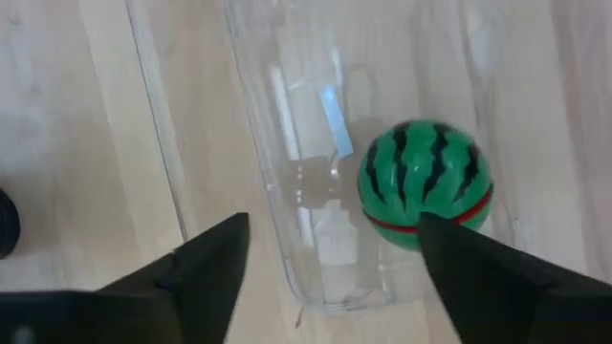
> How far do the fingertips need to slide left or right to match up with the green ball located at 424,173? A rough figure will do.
4 cm to the right.
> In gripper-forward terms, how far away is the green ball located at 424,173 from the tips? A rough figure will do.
3 cm.
